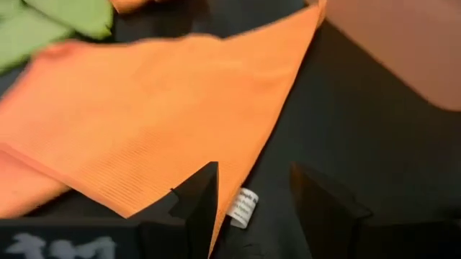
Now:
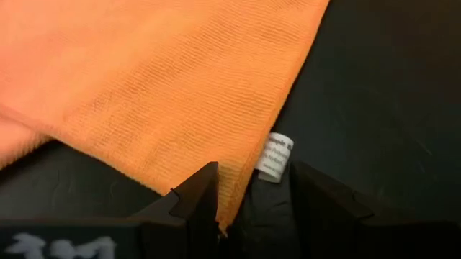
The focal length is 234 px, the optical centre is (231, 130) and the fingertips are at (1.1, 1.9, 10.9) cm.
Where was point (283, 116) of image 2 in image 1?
[252, 176]
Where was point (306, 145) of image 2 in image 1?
[269, 200]
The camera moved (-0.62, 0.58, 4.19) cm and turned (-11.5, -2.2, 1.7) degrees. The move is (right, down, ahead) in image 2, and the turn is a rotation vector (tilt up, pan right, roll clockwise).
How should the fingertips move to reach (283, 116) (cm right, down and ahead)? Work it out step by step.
Match in image 1: (252, 176)
Lens distortion: small
With the camera's turn undone = (252, 176) rotated by (11.5, 2.2, -1.7) degrees = (261, 128)
Shift in x = 261 − 283 = -22 px
Pixels from centre = 261 − 231 = 30 px
Depth = (focal length × move right − pixels from centre × move ahead) ÷ shift = (234 × (-0.62) − 30 × 4.19) ÷ (-22) = (-145.08 − 125.7) ÷ (-22) = -270.78 ÷ (-22) = 12.3 cm
Right of the camera = (x − centre x) × depth ÷ focal length = (283 − 231) × 12.3 ÷ 234 = 2.7 cm
Down from the camera = (y − centre y) × depth ÷ focal length = (116 − 130) × 12.3 ÷ 234 = -0.7 cm
From the fingertips = (right, down, depth) − fingertips = (2.7, -0.7, 12.3) − (1.1, 1.9, 10.9) = (1.6, -2.6, 1.4) cm
Is that point where the fingertips would close? no
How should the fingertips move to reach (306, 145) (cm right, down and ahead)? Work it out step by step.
Match in image 1: (269, 200)
Lens distortion: small
With the camera's turn undone = (269, 200) rotated by (11.5, 2.2, -1.7) degrees = (278, 150)
Shift in x = 278 − 306 = -28 px
Pixels from centre = 278 − 231 = 47 px
Depth = (focal length × move right − pixels from centre × move ahead) ÷ shift = (234 × (-0.62) − 47 × 4.19) ÷ (-28) = (-145.08 − 196.93) ÷ (-28) = -342.01 ÷ (-28) = 12.2 cm
Right of the camera = (x − centre x) × depth ÷ focal length = (306 − 231) × 12.2 ÷ 234 = 3.9 cm
Down from the camera = (y − centre y) × depth ÷ focal length = (145 − 130) × 12.2 ÷ 234 = 0.8 cm
From the fingertips = (right, down, depth) − fingertips = (3.9, 0.8, 12.2) − (1.1, 1.9, 10.9) = (2.8, -1.1, 1.3) cm
Is that point where the fingertips would close? no
